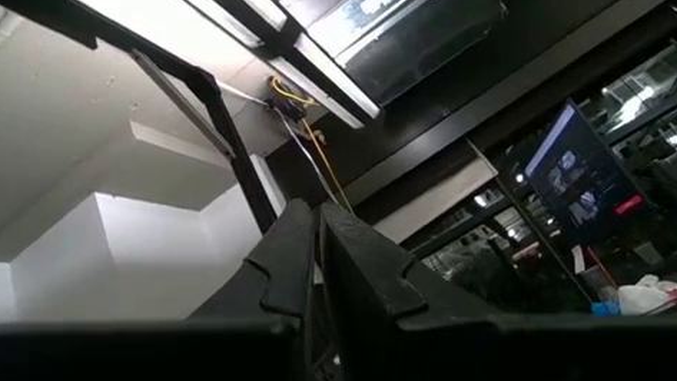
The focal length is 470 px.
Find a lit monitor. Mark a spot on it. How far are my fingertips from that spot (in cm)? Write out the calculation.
Where the fingertips would meet: pixel (324, 219), depth ≈ 10.9 cm
Lit monitor: pixel (576, 174), depth ≈ 129.8 cm
Forward = object depth − fingertip depth = 129.8 − 10.9 = 118.9 cm
Right of the fingertips ≈ 82.5 cm
Down from the fingertips ≈ 7.7 cm
Total distance = √(forward² + right² + down²) = √(118.9² + 82.5² + 7.7²) = 144.9 cm
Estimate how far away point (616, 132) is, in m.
3.182
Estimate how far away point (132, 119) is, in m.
3.204
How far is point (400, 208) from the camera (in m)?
3.520
